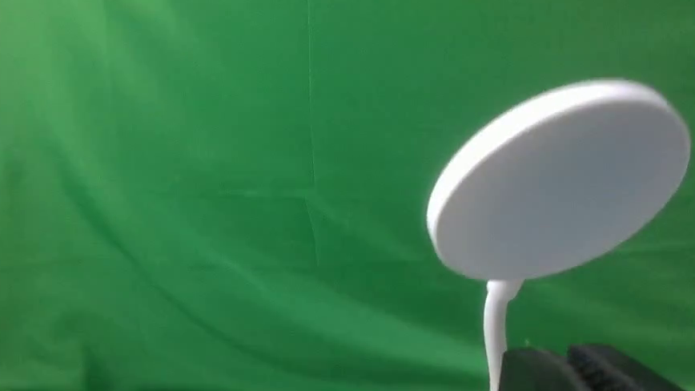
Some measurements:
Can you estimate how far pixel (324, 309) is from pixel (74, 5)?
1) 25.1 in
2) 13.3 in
2)
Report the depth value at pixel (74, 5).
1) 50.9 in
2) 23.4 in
2)
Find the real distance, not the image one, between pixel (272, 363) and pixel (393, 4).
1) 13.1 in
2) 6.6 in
1)
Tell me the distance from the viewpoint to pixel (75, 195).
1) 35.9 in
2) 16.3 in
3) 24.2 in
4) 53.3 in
3)
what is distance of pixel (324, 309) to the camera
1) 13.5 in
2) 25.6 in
2)
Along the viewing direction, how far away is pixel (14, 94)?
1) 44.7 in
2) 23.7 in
2)
